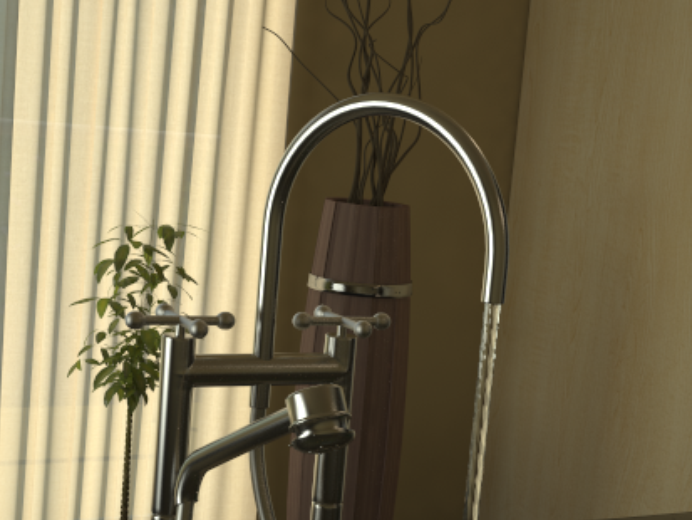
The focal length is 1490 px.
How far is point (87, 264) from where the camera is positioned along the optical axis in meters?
3.56

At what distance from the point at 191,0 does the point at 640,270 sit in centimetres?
124

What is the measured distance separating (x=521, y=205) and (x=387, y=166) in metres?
1.01

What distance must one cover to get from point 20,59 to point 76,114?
167 mm

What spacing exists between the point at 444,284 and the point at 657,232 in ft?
2.36

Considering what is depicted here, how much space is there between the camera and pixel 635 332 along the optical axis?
3.59 m

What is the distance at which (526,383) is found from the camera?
13.1 feet

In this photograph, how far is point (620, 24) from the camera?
12.1 feet

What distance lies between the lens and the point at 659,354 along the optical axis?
11.5 feet

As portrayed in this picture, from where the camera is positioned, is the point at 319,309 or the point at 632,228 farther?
the point at 632,228

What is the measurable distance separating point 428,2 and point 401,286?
1.10 m

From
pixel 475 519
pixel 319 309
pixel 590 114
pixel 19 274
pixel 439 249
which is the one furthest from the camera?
pixel 439 249

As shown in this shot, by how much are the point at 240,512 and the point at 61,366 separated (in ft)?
2.04

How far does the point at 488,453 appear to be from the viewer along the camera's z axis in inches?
164

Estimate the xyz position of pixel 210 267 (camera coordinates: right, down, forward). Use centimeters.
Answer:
(-33, 2, 368)

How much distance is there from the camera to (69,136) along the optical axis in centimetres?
348

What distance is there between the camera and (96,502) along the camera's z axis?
3642 mm

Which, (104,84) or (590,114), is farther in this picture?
(590,114)

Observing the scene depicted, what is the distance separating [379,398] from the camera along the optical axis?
10.1ft

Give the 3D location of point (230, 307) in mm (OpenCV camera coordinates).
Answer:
(-284, 120, 3735)

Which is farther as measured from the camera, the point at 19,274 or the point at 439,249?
the point at 439,249

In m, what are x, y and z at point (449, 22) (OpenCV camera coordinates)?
(0.27, -0.62, 3.94)

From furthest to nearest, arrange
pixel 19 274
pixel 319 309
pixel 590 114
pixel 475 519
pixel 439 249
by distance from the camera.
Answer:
pixel 439 249
pixel 590 114
pixel 19 274
pixel 319 309
pixel 475 519
